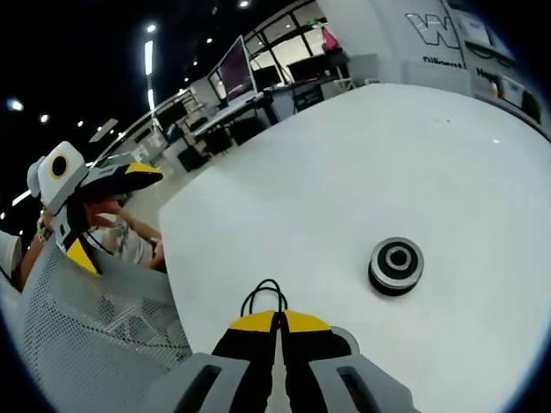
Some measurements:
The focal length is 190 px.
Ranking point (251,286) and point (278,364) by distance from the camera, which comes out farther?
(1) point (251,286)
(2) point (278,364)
1
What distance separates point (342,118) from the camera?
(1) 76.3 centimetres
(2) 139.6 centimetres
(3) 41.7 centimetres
3
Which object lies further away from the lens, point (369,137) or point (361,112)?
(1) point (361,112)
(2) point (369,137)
1
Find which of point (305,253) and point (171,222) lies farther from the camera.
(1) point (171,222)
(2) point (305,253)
1
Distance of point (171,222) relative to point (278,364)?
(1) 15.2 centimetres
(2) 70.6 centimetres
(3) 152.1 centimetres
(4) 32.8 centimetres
4
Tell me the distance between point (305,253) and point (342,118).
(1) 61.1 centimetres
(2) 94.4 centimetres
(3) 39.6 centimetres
3
